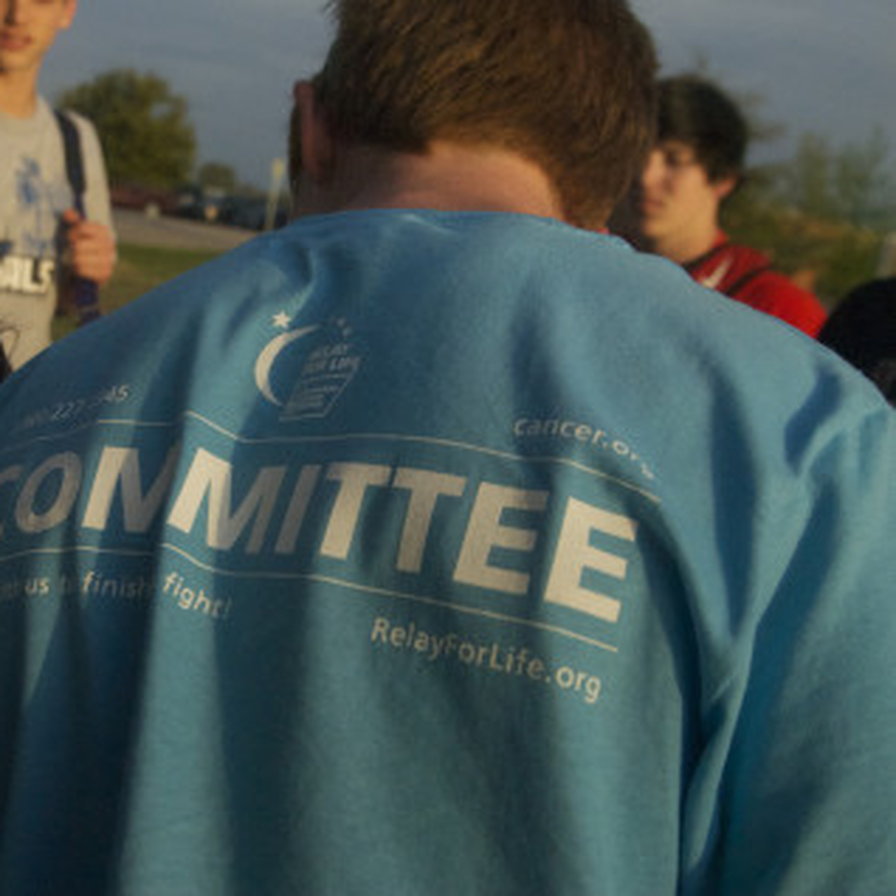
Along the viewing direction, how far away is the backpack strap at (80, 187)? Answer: 10.2 feet
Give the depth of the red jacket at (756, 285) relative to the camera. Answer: 9.5 feet
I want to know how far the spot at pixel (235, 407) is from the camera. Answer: 5.3 feet
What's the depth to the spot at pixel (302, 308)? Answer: 5.3 feet
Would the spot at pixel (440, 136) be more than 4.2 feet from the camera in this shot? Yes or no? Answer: yes
